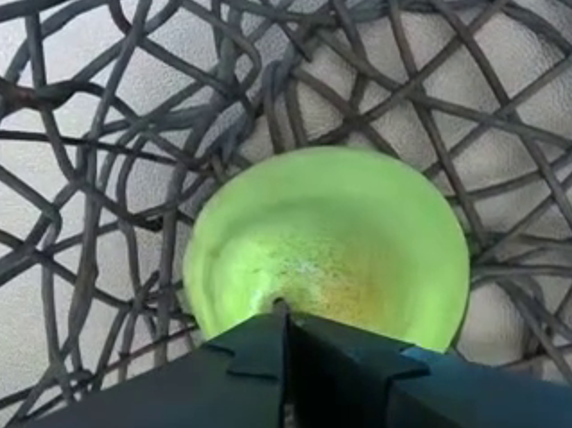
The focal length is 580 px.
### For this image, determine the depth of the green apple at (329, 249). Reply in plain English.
Roughly 12.4 cm.

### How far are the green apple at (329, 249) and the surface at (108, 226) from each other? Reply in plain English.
Approximately 11.2 cm.

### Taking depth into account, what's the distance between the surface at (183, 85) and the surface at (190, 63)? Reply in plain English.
Somewhere around 0.7 cm.

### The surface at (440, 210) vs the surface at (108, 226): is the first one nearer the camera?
yes

